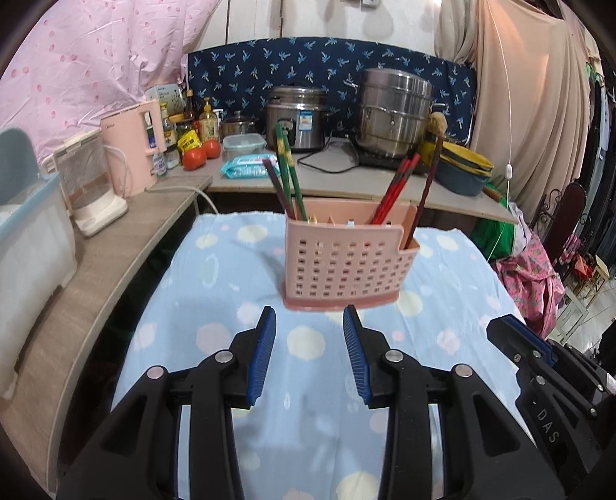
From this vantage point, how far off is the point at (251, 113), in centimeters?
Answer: Around 102.0 cm.
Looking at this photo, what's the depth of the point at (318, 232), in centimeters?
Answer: Roughly 25.5 cm from the viewpoint.
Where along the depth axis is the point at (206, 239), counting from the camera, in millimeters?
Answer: I'd estimate 434 mm.
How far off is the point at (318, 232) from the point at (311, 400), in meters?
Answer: About 0.193 m apart.
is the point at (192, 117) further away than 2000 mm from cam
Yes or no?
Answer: No
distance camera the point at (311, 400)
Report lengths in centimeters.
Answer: Close to 23.0 cm.
